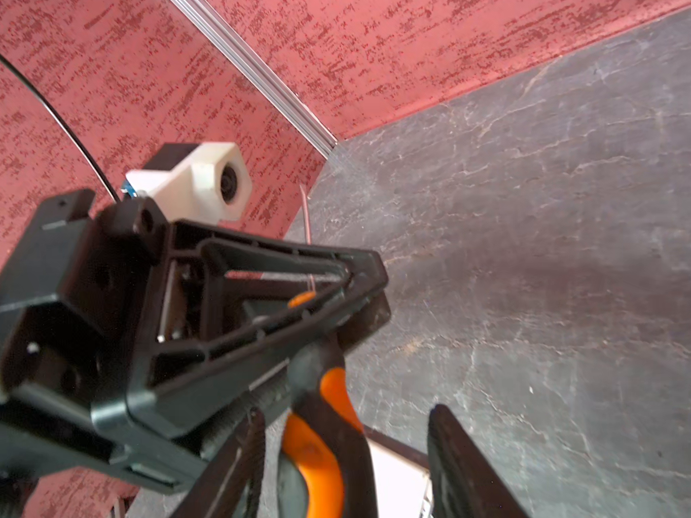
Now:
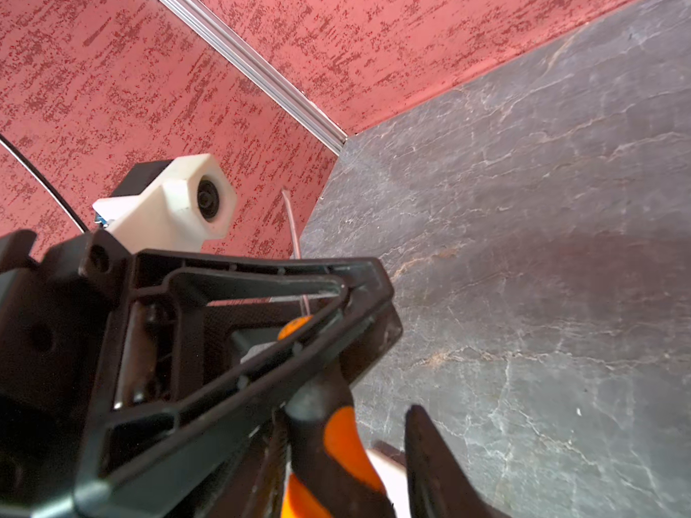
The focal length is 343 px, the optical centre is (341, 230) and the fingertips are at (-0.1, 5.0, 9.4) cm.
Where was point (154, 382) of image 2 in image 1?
[187, 326]
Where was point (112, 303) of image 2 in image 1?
[154, 259]
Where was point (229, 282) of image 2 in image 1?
[251, 256]
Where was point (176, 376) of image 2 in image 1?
[204, 324]
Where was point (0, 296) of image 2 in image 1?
[77, 237]
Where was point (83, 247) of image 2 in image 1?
[136, 209]
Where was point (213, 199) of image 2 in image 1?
[232, 184]
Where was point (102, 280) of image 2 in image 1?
[148, 239]
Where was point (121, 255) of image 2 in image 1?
[161, 221]
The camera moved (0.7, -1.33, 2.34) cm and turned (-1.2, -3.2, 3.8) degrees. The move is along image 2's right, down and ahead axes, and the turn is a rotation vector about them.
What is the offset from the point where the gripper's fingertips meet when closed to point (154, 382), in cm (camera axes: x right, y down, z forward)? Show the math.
Same point in image 1: (187, 326)
Lens distortion: small
Without the rotation = (187, 326) rotated by (1.2, 3.2, -3.8) degrees = (216, 325)
Shift in x = 216 − 154 = 62 px
Pixels from centre = 216 − 341 = -125 px
Depth = (focal length × move right − pixels from centre × move ahead) / shift = (343 × 0.7 − (-125) × 2.34) / 62 = (240.1 − (-292.5)) / 62 = 532.6 / 62 = 8.6 cm
Right of the camera ≈ -4.7 cm
Down from the camera ≈ 3.6 cm
From the fingertips = (right, down, depth) − fingertips = (-4.7, 3.6, 8.6) − (-0.1, 5.0, 9.4) = (-4.6, -1.4, -0.8) cm
Between the fingers? maybe
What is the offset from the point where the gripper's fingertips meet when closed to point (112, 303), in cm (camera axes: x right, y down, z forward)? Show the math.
Same point in image 1: (154, 259)
Lens distortion: small
Without the rotation = (154, 259) rotated by (1.2, 3.2, -3.8) degrees = (180, 262)
Shift in x = 180 − 112 = 68 px
Pixels from centre = 180 − 341 = -161 px
Depth = (focal length × move right − pixels from centre × move ahead) / shift = (343 × 0.7 − (-161) × 2.34) / 68 = (240.1 − (-376.74)) / 68 = 616.84 / 68 = 9.1 cm
Right of the camera = (x − centre x) × depth / focal length = (112 − 341) × 9.1 / 343 = -6.1 cm
Down from the camera = (y − centre y) × depth / focal length = (303 − 230) × 9.1 / 343 = 1.9 cm
From the fingertips = (right, down, depth) − fingertips = (-6.1, 1.9, 9.1) − (-0.1, 5.0, 9.4) = (-6.0, -3.1, -0.3) cm
Between the fingers? no
